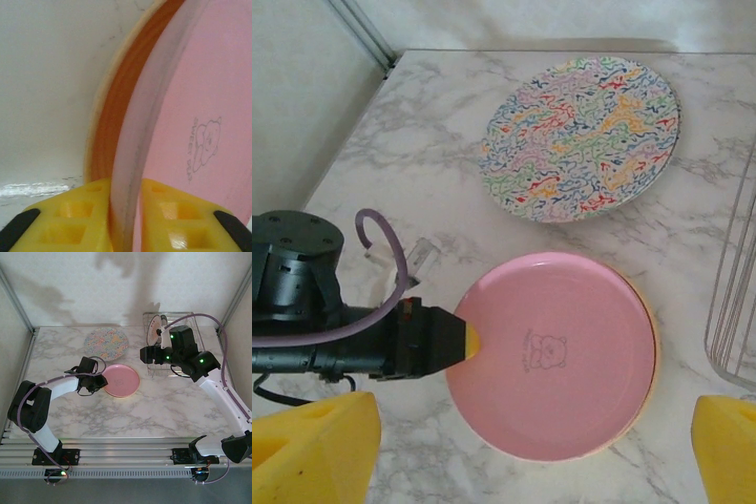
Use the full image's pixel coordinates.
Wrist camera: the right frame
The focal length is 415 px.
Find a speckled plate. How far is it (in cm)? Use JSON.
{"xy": [580, 137], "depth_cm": 51.3}
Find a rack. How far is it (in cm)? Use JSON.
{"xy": [754, 263], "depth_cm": 39.4}
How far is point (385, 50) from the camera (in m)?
0.796
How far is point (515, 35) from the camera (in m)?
0.627
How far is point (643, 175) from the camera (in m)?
0.454
